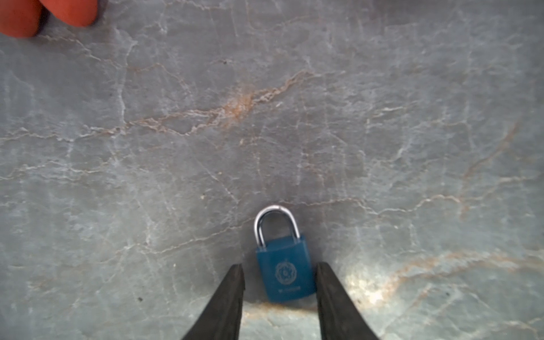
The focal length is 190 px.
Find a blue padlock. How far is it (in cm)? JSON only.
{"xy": [282, 255], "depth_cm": 9.2}
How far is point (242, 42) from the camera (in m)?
0.093
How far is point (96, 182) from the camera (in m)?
0.106
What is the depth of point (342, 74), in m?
0.090
